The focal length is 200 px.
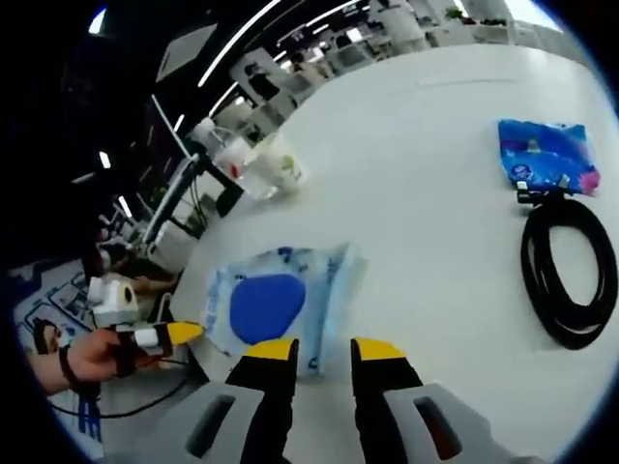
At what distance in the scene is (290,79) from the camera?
78.65 inches

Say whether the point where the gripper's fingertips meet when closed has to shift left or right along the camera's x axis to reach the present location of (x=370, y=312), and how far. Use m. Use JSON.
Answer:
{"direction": "right", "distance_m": 0.026}

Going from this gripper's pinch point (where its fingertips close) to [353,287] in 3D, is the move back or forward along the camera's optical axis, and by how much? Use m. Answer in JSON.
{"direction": "forward", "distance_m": 0.031}

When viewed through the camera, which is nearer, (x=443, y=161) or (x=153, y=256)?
(x=443, y=161)

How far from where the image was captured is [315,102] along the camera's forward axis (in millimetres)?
621

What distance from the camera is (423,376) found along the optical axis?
9.2 centimetres

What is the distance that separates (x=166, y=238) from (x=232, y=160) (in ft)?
4.609

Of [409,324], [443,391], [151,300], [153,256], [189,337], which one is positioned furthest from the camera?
[153,256]

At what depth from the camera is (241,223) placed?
0.356 m

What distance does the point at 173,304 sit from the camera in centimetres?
38.5

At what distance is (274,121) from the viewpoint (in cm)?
326.4

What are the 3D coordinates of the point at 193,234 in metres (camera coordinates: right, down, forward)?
(-0.948, -0.051, 1.338)

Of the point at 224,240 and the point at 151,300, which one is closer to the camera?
the point at 224,240

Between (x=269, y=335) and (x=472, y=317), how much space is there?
0.159 meters

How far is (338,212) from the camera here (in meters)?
0.217

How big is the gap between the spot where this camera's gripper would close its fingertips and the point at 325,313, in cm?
1.8

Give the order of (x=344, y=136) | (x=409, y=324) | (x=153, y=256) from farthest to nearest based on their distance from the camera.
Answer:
(x=153, y=256) → (x=344, y=136) → (x=409, y=324)

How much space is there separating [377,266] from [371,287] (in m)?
0.018

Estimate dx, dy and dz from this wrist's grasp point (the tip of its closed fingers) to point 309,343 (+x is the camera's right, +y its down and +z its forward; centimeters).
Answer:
(-1.9, 2.3, 1.4)

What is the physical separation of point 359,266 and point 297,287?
0.057 m

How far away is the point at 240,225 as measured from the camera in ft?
1.155

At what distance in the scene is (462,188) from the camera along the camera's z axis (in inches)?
5.60

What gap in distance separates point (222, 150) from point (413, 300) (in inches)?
12.04

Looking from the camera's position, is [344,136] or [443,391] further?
[344,136]

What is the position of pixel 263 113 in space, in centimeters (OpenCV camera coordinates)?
(-103.2, -236.0, 314.8)

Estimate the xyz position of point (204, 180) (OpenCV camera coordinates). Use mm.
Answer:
(-1051, -557, 1601)

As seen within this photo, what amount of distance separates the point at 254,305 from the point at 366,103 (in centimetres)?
43.3
